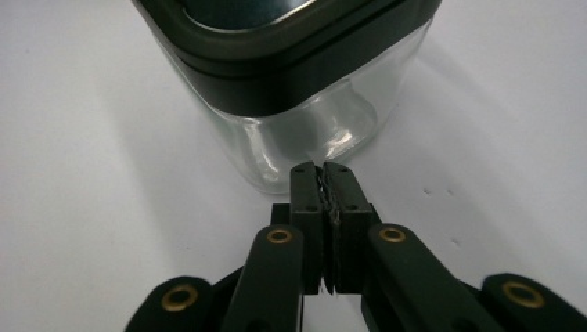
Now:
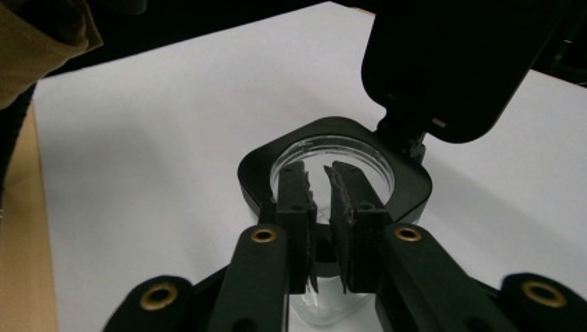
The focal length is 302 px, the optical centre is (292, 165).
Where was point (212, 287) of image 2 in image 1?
on the gripper
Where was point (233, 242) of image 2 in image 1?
[169, 83]
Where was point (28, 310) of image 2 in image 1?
out of view
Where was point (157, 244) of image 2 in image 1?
[72, 79]
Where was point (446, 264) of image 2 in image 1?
on the gripper
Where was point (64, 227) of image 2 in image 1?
out of view
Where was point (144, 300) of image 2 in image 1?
on the gripper
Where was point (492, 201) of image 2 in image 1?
[535, 55]
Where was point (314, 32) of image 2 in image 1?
out of view
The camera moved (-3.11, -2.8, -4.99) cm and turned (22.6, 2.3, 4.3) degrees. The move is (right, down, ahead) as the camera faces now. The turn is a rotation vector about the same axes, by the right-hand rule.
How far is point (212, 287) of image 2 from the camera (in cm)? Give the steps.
Same point in image 1: it moves with the camera, so can't triangulate
Depth by eye ≈ 6.2 cm
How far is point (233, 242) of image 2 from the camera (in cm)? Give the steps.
Same point in image 1: (169, 83)
Lens distortion: small
With the camera's turn undone = (169, 83) rotated by (-22.6, -2.3, -4.3) degrees = (156, 214)
Parallax in x = 156 − 233 = -77 px
Pixels from centre = 156 − 292 = -136 px
Depth = (focal length × move right − pixels from centre × move ahead) / parallax = (302 × (-3.11) − (-136) × (-4.99)) / (-77) = (-939.22 − 678.64) / (-77) = -1617.86 / (-77) = 21.0 cm
